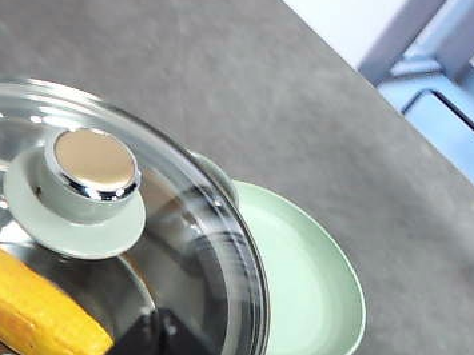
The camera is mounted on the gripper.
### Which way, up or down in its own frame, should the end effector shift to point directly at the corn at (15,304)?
It's down in the gripper's frame.

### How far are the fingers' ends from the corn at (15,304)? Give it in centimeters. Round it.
22 centimeters from the fingertips.

